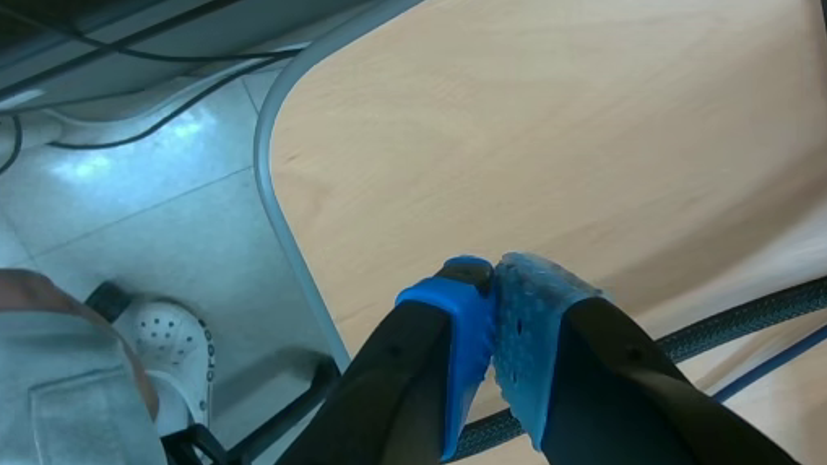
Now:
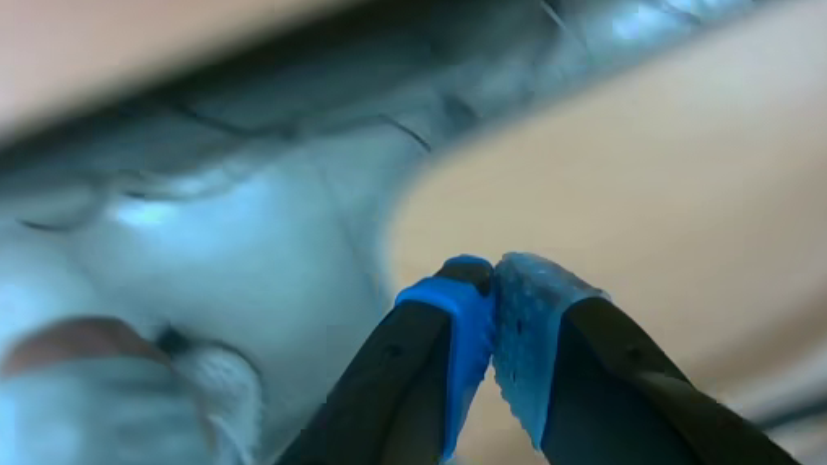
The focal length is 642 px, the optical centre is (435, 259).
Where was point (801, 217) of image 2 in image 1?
[730, 106]
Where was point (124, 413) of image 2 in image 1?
[41, 370]
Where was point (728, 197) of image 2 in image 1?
[650, 87]
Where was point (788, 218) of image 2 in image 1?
[716, 109]
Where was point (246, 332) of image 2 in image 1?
[189, 284]
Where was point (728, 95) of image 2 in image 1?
out of view
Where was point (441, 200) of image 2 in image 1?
[330, 102]
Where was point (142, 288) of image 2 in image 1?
[74, 243]
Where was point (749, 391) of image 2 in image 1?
[679, 301]
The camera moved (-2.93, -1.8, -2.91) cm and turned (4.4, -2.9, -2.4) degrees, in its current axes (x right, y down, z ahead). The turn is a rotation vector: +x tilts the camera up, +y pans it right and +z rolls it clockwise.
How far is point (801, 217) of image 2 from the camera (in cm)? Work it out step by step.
Match in image 1: (730, 106)
Lens distortion: small
Corrected for the turn = (730, 106) rotated by (-4.4, 2.9, 2.4) degrees = (771, 167)
Parallax in y = 167 - 217 = -50 px
Pixels from centre = 167 - 259 = -92 px
Depth = (focal length * move down - pixels from centre * move ahead) / parallax = (642 * (-1.8) - (-92) * (-2.91)) / (-50) = (-1155.6 - 267.72) / (-50) = -1423.32 / (-50) = 28.5 cm
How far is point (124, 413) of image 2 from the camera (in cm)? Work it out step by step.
Match in image 1: (41, 370)
Lens distortion: small
Corrected for the turn = (41, 370) rotated by (-4.4, 2.9, 2.4) degrees = (74, 402)
Parallax in x = 74 - 124 = -50 px
Pixels from centre = 74 - 435 = -361 px
Depth = (focal length * move right - pixels from centre * move ahead) / parallax = (642 * (-2.93) - (-361) * (-2.91)) / (-50) = (-1881.06 - 1050.51) / (-50) = -2931.57 / (-50) = 58.6 cm
